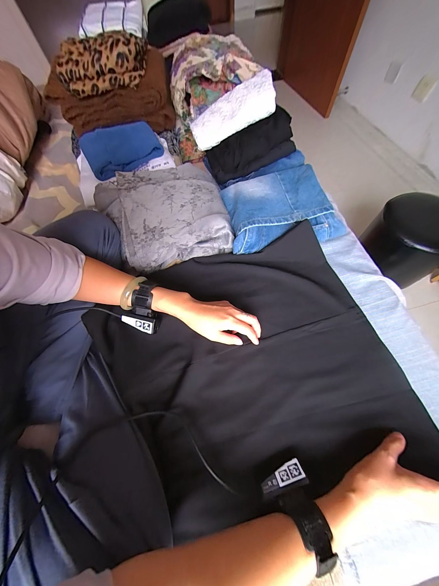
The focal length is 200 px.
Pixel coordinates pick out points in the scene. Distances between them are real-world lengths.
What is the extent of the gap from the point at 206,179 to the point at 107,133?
297 millimetres

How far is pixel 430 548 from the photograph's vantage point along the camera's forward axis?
268 mm

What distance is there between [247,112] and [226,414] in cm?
65.7

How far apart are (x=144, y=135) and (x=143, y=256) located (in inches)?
14.22

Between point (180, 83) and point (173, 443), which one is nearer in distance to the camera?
point (173, 443)

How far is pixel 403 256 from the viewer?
2.449 ft

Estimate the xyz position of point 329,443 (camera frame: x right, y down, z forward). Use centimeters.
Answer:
(17.0, 23.3, 31.7)

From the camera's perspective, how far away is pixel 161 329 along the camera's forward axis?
0.420 metres

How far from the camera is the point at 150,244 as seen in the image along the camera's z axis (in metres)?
0.422

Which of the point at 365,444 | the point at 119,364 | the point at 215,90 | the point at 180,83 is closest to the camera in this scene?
the point at 365,444

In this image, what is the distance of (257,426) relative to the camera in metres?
0.329

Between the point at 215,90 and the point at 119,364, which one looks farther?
the point at 215,90

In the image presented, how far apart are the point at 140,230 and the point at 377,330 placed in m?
0.512

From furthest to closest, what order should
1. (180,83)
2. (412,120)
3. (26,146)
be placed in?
(412,120) → (26,146) → (180,83)

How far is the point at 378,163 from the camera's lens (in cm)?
135.3

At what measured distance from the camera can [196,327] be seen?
36.6 cm

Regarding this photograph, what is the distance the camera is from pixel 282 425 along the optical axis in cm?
32.8

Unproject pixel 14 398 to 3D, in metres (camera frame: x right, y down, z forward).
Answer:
(-0.353, 0.182, 0.352)

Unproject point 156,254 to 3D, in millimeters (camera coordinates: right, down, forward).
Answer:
(-132, -82, 432)

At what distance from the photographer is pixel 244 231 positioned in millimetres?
431

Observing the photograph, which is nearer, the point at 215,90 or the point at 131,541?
the point at 131,541

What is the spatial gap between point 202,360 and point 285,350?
6.21 inches

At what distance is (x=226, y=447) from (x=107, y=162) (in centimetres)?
67.5
